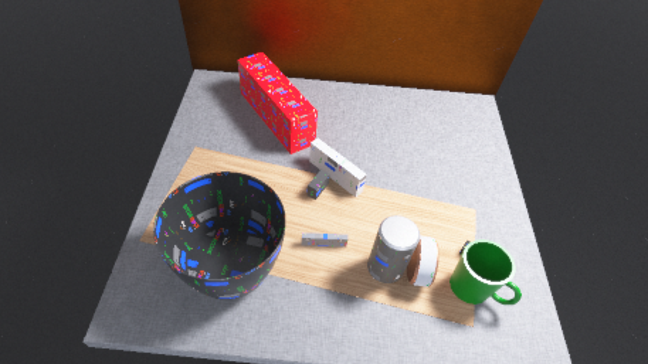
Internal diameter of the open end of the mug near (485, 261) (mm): 73 millimetres
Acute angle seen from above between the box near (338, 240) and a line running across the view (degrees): 0 deg
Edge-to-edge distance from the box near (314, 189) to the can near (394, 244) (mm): 161 millimetres
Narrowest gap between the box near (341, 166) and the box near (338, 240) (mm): 110 millimetres
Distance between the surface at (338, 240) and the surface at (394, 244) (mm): 139 millimetres
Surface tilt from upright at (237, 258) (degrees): 90 deg
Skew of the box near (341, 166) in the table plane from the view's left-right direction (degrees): 44 deg
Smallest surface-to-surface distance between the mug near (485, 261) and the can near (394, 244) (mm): 77 millimetres
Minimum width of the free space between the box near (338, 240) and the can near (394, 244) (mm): 47 millimetres
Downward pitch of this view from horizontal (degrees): 50 deg
